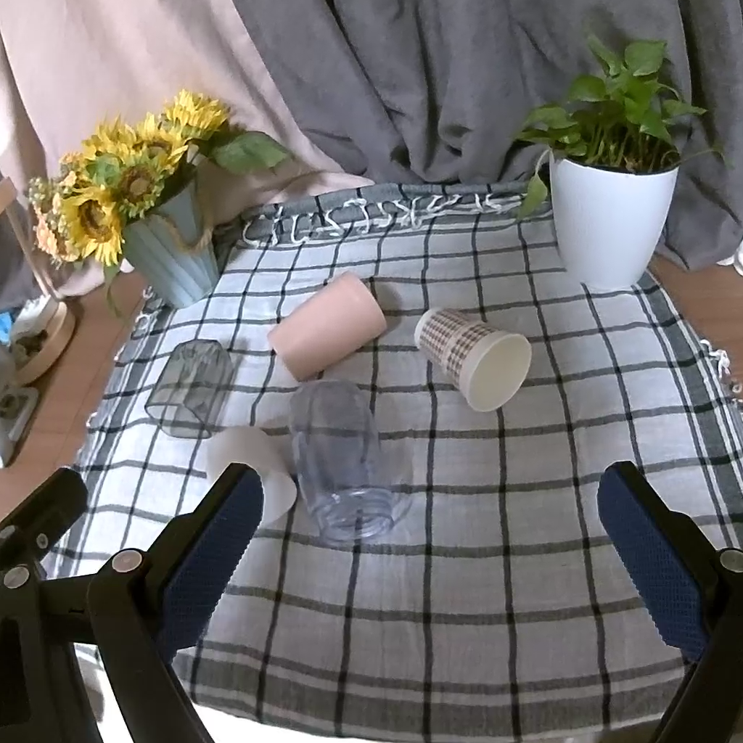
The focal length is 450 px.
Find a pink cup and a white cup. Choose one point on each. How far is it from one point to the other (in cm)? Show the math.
Pink cup: pixel (340, 317), depth ≈ 42.3 cm
White cup: pixel (485, 359), depth ≈ 35.6 cm
Offset across the image ≈ 13.5 cm
Depth offset = 42.3 − 35.6 = 6.7 cm
Straight-line distance = √(offset across the image² + depth offset²) = √(13.5² + 6.7²) = 15.1 cm
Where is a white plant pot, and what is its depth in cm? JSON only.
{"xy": [610, 215], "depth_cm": 40.7}
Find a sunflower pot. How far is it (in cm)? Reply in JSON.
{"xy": [167, 244], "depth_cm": 48.5}
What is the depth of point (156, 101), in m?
0.476
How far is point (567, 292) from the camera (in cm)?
48.9
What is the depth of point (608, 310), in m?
0.461
